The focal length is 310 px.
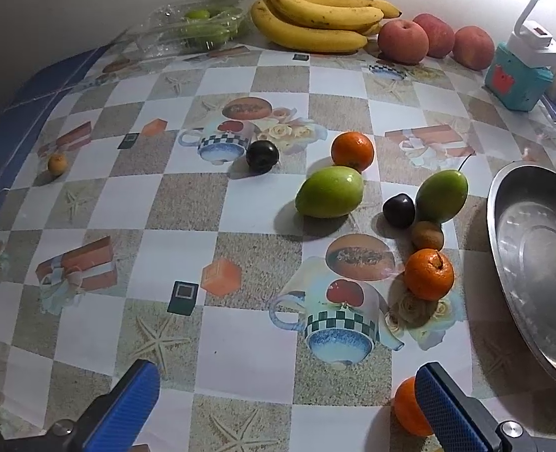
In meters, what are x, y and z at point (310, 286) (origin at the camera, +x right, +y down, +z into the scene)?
(0.023, 0.043, 0.216)

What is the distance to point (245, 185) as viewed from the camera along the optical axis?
266 mm

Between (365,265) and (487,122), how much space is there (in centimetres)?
28.0

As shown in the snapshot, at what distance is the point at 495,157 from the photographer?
28.3cm

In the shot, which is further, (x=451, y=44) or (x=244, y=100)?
(x=451, y=44)

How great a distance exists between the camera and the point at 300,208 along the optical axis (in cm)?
23.5

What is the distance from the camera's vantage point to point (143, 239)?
24.3cm

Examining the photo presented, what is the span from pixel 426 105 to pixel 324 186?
215 mm

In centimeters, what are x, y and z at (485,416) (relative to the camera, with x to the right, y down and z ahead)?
(6.2, 5.3, 6.2)

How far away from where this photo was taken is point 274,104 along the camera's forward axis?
0.323 meters

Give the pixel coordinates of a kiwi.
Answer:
[428,234]

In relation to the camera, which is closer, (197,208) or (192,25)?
(197,208)

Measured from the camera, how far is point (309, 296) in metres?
0.211

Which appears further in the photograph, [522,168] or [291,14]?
[291,14]

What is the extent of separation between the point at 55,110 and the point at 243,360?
1.515 feet

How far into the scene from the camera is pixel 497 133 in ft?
1.000

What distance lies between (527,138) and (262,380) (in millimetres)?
439

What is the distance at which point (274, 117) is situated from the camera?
0.312 metres
